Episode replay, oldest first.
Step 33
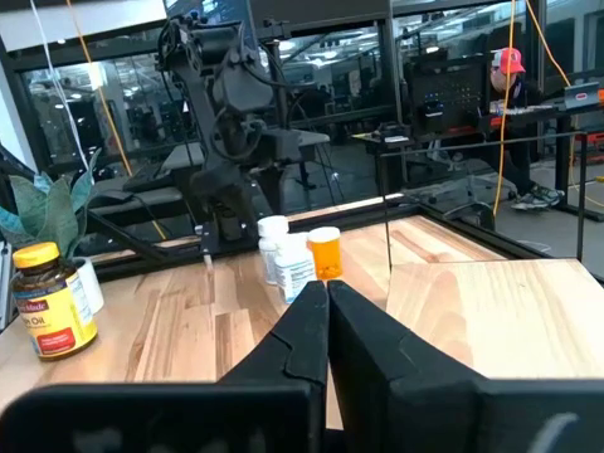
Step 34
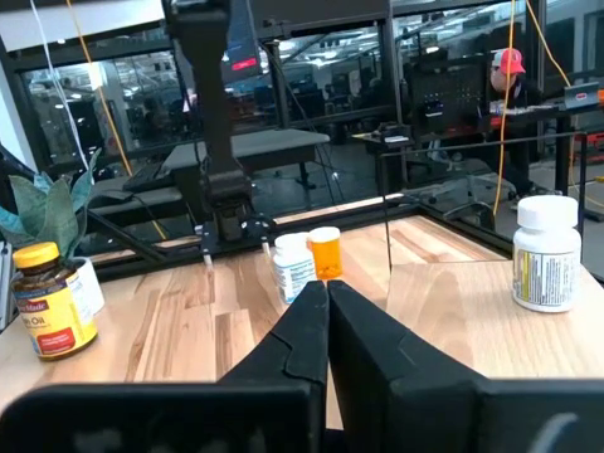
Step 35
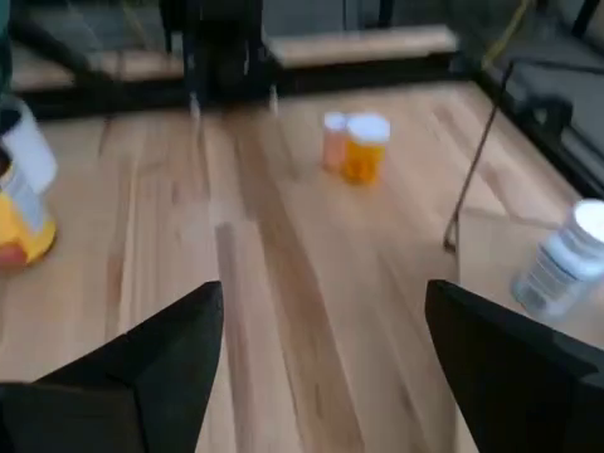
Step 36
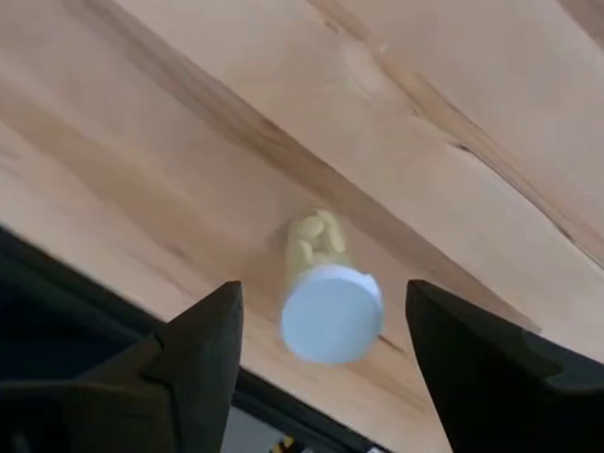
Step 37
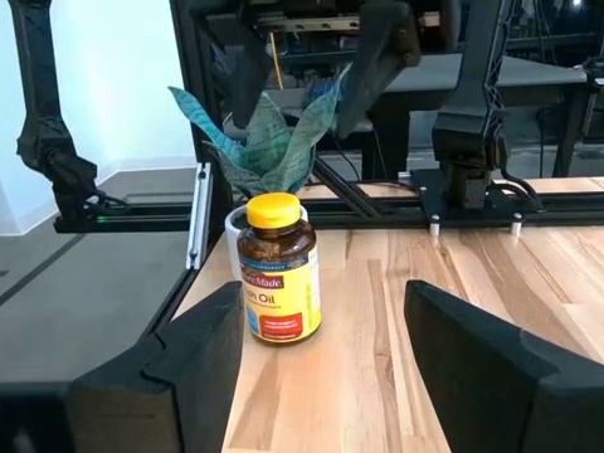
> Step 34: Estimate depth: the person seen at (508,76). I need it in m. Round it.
2.3
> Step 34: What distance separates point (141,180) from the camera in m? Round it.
1.2
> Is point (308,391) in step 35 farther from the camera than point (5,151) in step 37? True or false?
False.
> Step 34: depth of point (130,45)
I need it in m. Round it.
3.1
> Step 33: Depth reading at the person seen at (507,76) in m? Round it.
2.4
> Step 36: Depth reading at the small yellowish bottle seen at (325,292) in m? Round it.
0.1
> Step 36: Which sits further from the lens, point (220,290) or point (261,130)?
point (261,130)
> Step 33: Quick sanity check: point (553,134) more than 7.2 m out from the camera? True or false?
False.
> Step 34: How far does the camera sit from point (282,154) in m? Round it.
1.1
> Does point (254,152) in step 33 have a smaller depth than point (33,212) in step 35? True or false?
False.
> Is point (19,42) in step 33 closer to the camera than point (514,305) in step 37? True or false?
False.
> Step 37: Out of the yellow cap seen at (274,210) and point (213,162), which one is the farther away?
point (213,162)
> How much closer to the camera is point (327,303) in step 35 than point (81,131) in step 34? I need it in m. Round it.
2.9
